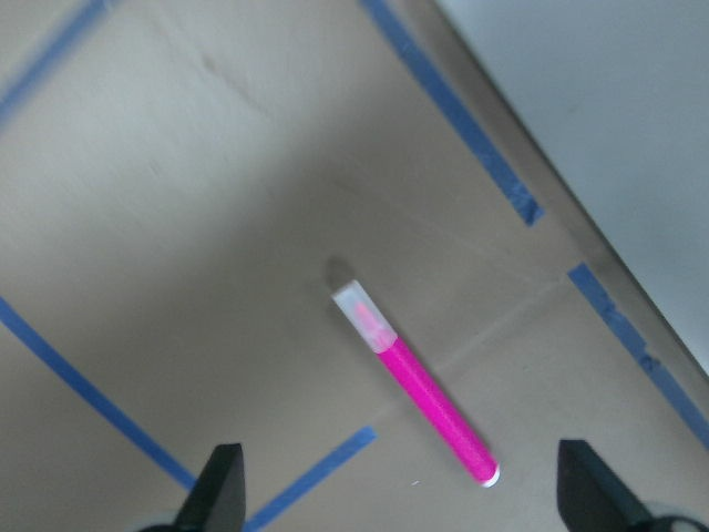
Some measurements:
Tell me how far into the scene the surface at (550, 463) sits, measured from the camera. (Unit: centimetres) The depth is 28.7 cm.
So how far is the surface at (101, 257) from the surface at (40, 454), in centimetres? Approximately 12.5 cm.
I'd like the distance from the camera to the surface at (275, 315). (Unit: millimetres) It's 268 mm away.
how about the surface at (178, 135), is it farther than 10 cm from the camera Yes.
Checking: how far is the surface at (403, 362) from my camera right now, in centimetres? Estimated at 26.4 cm.
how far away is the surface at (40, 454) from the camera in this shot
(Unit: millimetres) Roughly 291 mm from the viewpoint.
